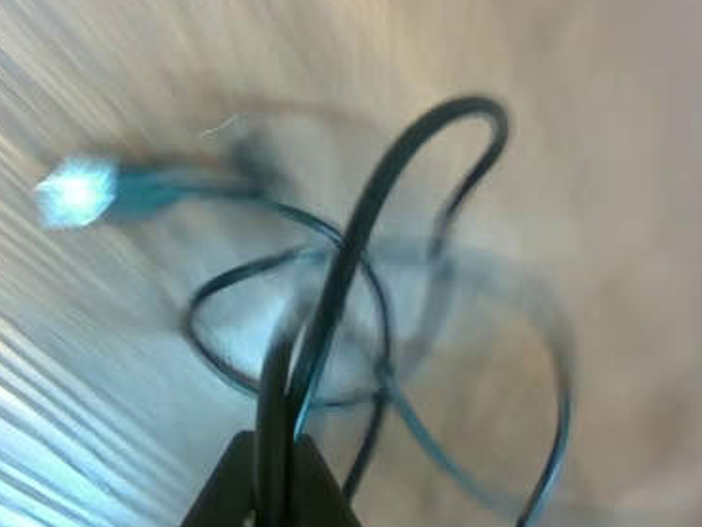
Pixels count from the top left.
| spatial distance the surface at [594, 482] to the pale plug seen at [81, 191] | 13.0in |
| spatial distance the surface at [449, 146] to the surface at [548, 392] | 5.9in |
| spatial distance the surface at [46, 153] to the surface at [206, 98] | 1.7in |
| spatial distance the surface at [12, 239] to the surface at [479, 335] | 7.2in |
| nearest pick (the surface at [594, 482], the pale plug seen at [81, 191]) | the pale plug seen at [81, 191] |
